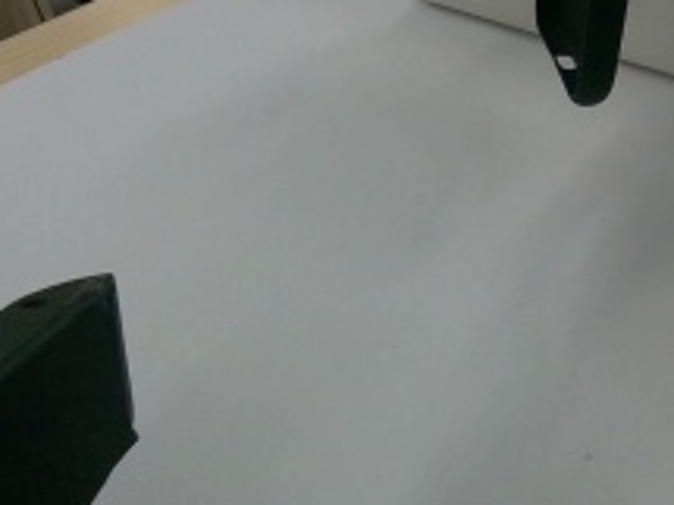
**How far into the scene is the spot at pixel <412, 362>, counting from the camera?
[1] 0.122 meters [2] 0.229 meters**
2

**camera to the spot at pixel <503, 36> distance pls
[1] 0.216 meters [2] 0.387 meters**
2

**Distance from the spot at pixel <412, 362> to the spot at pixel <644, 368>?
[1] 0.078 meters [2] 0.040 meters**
1

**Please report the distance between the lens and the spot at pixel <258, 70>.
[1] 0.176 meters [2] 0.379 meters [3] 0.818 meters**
2

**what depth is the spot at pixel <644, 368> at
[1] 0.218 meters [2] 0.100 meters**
1

